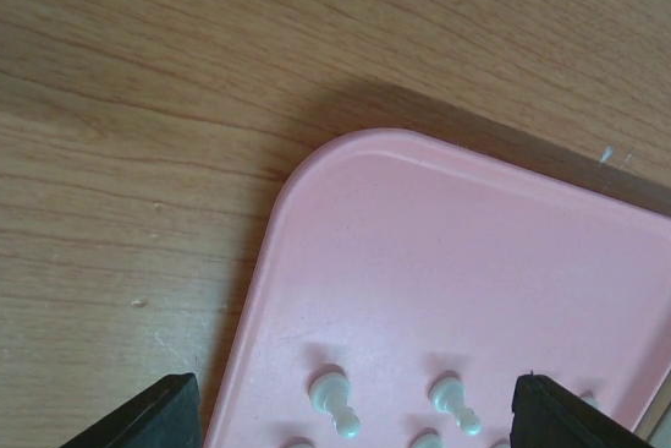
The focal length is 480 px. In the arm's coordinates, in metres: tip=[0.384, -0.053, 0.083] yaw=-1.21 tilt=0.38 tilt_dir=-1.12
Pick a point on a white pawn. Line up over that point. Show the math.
White pawn: at (446, 394)
Spot straight below the gripper: (279, 265)
Gap right in the image: about 0.063 m
Gap up in the image: about -0.070 m
Image right, in the arm's axes = (cos(yaw), sin(yaw)) = (cos(-1.21), sin(-1.21)) = (0.353, -0.936)
Image up, in the arm's axes = (-sin(yaw), cos(yaw)) = (0.936, 0.353)
Move = gap right * image right + gap up * image up = 0.063 * (0.353, -0.936) + (-0.070) * (0.936, 0.353) = (-0.043, -0.084) m
Target = tip + move = (0.384, -0.053) + (-0.043, -0.084) = (0.341, -0.137) m
Length of the move = sqrt((-0.043)^2 + (-0.084)^2) = 0.094 m
Lined up already (within 0.02 m)? 0.094 >= 0.02, so no
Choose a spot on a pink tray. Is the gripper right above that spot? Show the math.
Pink tray: at (422, 258)
Spot straight below the gripper: (279, 265)
Gap right in the image: about 0.052 m
Gap up in the image: about -0.008 m
Image right, in the arm's axes = (cos(yaw), sin(yaw)) = (cos(-1.21), sin(-1.21)) = (0.353, -0.936)
Image up, in the arm's axes = (-sin(yaw), cos(yaw)) = (0.936, 0.353)
Move = gap right * image right + gap up * image up = 0.052 * (0.353, -0.936) + (-0.008) * (0.936, 0.353) = (0.011, -0.051) m
Target = tip + move = (0.384, -0.053) + (0.011, -0.051) = (0.395, -0.104) m
Length of the move = sqrt(0.011^2 + (-0.051)^2) = 0.052 m
Lined up (within 0.02 m)? 0.052 >= 0.02, so no
